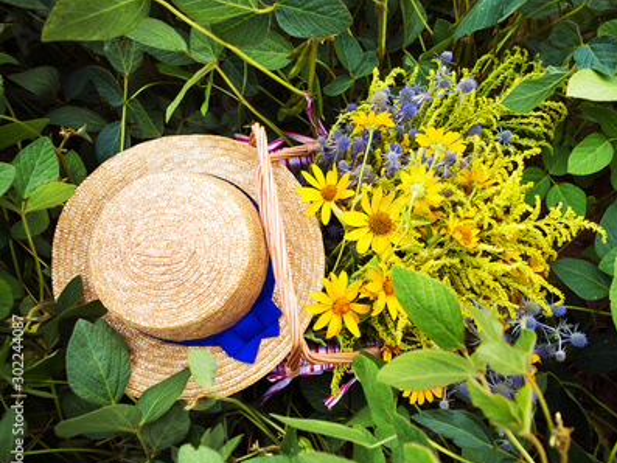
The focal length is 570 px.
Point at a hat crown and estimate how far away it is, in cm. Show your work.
Position in the image: (179, 255)
Opposite edges: (89, 257), (266, 252)
Span in the image = √((266 − 89)² + (257 − 252)²) = 177 px
True span ≈ 19.3 cm
Depth = focal length × true span / span in the image = 570 × 19.3 / 177 = 62.2 cm
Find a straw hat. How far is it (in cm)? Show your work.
Position in the image: (185, 254)
Opposite edges: (83, 182), (294, 331)
Span in the image = √((294 − 83)² + (331 − 182)²) = 258 px
True span ≈ 28.7 cm
Depth = focal length × true span / span in the image = 570 × 28.7 / 258 = 63.4 cm
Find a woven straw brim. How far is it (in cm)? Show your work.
Position in the image: (207, 163)
Opposite edges: (101, 167), (288, 350)
Span in the image = √((288 − 101)² + (350 − 167)²) = 262 px
True span ≈ 32.4 cm
Depth = focal length × true span / span in the image = 570 × 32.4 / 262 = 70.5 cm
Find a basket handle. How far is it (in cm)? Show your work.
Position in the image: (278, 249)
Opposite edges: (257, 125), (306, 361)
Span in the image = √((306 − 257)² + (361 − 125)²) = 241 px
True span ≈ 25.4 cm
Depth = focal length × true span / span in the image = 570 × 25.4 / 241 = 60.1 cm
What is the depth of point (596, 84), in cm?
52.7
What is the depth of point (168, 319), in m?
0.608
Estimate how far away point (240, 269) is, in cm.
61.9
